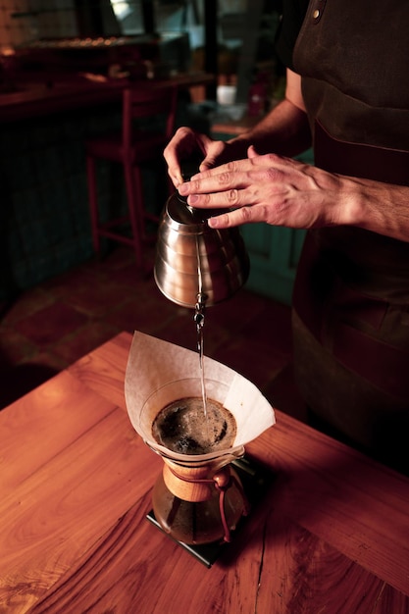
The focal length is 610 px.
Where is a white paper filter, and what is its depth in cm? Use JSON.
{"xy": [179, 373], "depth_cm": 74.6}
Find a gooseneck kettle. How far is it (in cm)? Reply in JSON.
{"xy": [197, 256], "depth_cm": 66.5}
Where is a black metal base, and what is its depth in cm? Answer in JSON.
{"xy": [253, 494], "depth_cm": 75.4}
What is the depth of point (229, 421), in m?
0.702
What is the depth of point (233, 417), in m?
0.705
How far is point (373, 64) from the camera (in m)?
0.761
